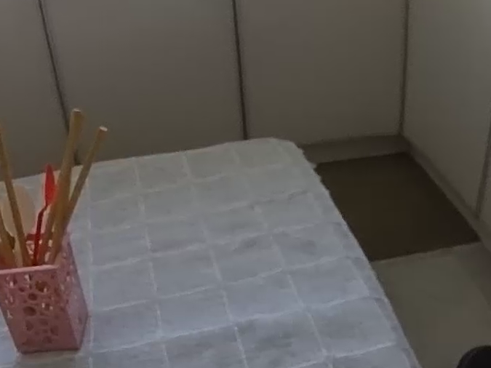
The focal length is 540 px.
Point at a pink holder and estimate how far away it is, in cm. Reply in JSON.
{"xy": [42, 300], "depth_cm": 47.5}
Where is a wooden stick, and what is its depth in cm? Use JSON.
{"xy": [75, 198], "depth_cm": 48.0}
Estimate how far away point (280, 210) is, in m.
0.656
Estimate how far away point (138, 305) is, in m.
0.550
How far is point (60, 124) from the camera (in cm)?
113.3
